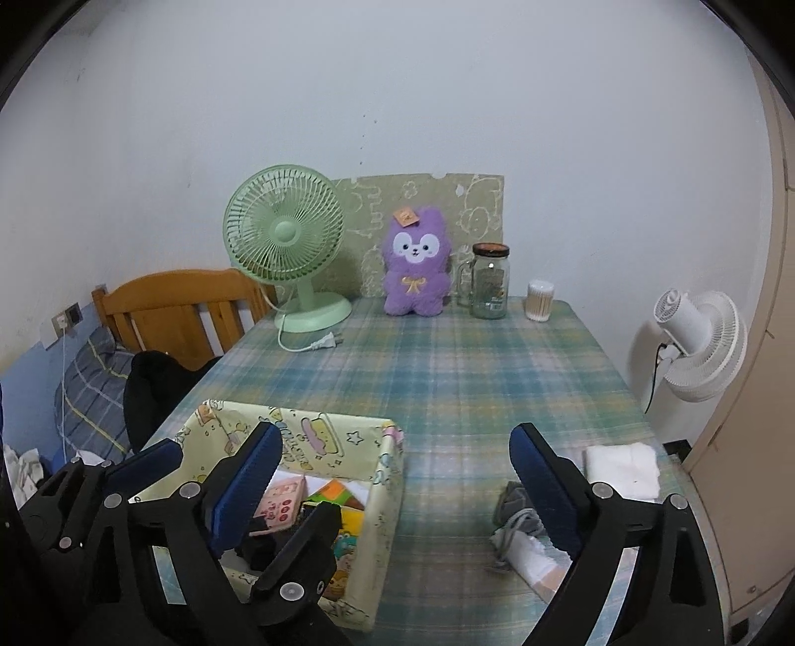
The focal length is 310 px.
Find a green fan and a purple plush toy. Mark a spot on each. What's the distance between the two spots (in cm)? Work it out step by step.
Green fan: pixel (282, 220), depth ≈ 44.9 cm
Purple plush toy: pixel (415, 252), depth ≈ 58.3 cm
Gap in the image plane ≈ 22.4 cm
Depth gap = 58.3 - 44.9 = 13.4 cm
Straight-line distance = sqrt(gap in the image plane^2 + depth gap^2) = sqrt(22.4^2 + 13.4^2) = 26.1 cm
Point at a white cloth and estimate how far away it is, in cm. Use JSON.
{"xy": [627, 467], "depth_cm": 23.2}
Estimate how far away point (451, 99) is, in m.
0.482
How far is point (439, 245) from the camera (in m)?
0.588
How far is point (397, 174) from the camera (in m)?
0.586
